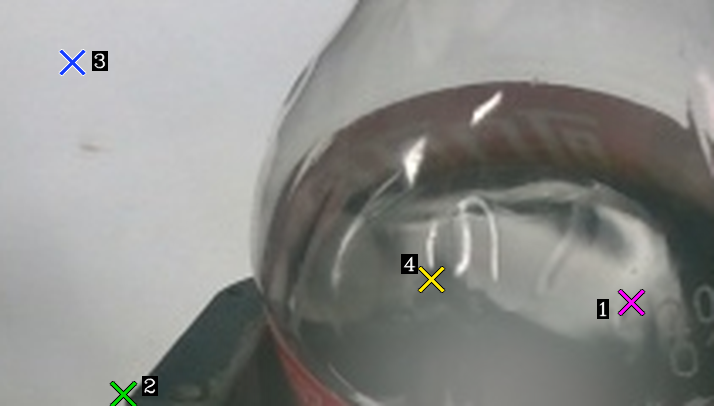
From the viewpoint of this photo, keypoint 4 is 7.4 centimetres away.
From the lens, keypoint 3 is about 34.3 centimetres away.
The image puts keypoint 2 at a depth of 22.6 centimetres.
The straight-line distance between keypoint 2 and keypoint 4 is 17.8 centimetres.
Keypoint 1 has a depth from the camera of 7.1 centimetres.
